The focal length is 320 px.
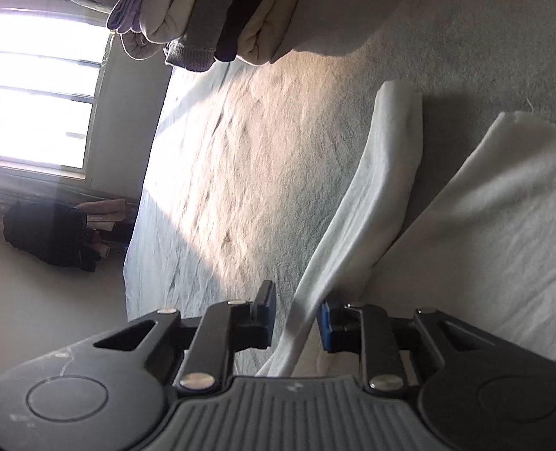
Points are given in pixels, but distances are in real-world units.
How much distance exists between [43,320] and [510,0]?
9.048 feet

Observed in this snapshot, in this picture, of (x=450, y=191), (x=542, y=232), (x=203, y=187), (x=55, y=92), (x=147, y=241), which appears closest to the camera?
(x=542, y=232)

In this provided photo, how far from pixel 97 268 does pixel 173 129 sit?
7.448 ft

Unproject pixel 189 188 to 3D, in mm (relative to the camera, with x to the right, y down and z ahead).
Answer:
(-168, -69, 593)

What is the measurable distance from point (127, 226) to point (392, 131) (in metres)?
2.963

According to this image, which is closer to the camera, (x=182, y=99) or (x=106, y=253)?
(x=182, y=99)

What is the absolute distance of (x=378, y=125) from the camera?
0.439 feet

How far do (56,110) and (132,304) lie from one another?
1.962m

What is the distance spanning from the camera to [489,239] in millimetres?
104

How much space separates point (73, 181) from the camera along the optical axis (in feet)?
8.115

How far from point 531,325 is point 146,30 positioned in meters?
0.350

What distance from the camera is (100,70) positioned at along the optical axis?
2.111m

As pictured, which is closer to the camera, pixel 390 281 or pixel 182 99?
pixel 390 281

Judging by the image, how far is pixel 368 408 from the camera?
0.157 ft

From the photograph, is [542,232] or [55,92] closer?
[542,232]

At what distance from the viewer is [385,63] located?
166 mm

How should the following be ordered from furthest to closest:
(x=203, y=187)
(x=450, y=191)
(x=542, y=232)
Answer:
(x=203, y=187) > (x=450, y=191) > (x=542, y=232)

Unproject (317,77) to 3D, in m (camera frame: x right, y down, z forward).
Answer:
(0.030, -0.116, 0.235)

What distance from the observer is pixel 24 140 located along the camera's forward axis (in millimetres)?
2204

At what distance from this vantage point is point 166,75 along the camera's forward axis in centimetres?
228.6

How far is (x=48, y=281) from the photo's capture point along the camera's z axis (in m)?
2.226

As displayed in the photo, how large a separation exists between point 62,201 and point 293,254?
2908mm

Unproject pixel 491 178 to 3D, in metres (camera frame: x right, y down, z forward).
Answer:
(0.081, -0.017, 0.103)
